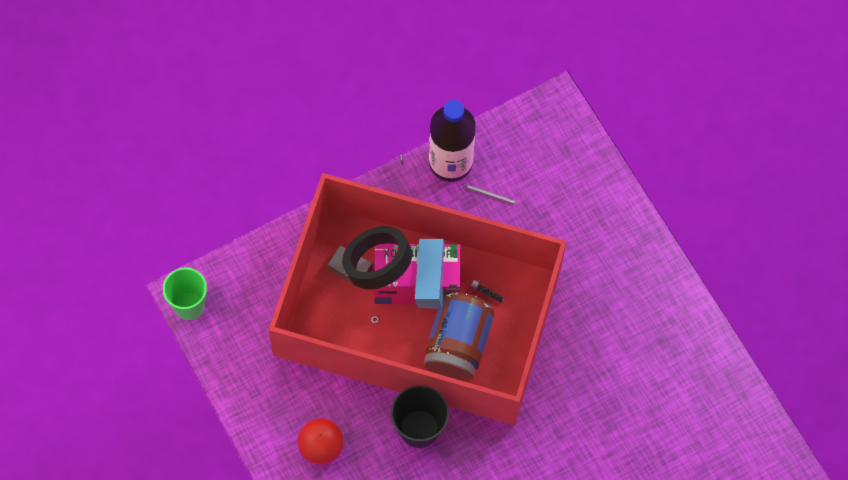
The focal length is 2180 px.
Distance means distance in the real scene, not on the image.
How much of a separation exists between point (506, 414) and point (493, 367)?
95 mm

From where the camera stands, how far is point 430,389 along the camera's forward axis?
318.5 cm

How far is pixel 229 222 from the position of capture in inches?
161.83

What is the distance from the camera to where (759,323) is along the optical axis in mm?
4049

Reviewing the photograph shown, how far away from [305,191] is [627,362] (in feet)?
3.408

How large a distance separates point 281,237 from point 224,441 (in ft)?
2.363

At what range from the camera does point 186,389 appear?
399.1cm

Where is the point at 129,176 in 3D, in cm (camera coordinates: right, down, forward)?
(-56.1, -12.1, 414.2)

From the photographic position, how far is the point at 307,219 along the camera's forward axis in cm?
323.7

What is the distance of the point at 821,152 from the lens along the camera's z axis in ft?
13.701

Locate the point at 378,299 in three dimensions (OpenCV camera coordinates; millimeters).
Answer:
(-69, 90, 3294)

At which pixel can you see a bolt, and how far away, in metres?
[484, 290], 3.309 metres

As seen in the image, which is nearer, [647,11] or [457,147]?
[457,147]

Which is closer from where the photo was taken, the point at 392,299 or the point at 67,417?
the point at 392,299

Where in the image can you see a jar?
[459,336]

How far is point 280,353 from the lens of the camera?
3.264 m

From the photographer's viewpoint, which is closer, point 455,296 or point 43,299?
point 455,296

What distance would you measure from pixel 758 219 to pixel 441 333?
3.629ft

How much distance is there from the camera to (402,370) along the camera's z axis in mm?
3164
